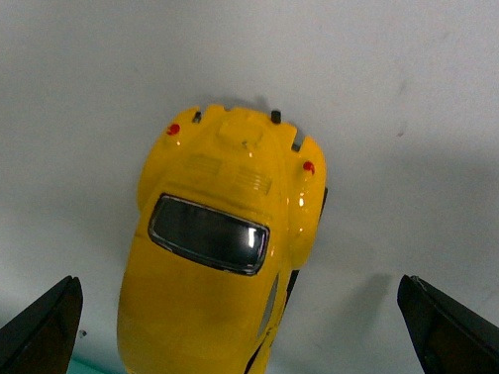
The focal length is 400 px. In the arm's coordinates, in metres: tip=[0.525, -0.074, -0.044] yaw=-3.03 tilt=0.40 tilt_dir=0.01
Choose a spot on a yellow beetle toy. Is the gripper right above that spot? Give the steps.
Yellow beetle toy: pixel (219, 259)
Where the gripper would land: (233, 278)
Error right in the image ≈ 0.001 m
Error up in the image ≈ 0.018 m
Image right, in the arm's axes = (cos(yaw), sin(yaw)) = (cos(-3.03), sin(-3.03)) = (-0.994, -0.111)
Image up, in the arm's axes = (-sin(yaw), cos(yaw)) = (0.111, -0.994)
Move = error right × image right + error up × image up = 0.001 × (-0.994, -0.111) + 0.018 × (0.111, -0.994) = (0.001, -0.018) m
New position = tip + move = (0.525, -0.074) + (0.001, -0.018) = (0.526, -0.092) m
Length of the move = √(0.001² + (-0.018)²) = 0.018 m
Lined up (within 0.02 m)? 0.018 < 0.02, so yes
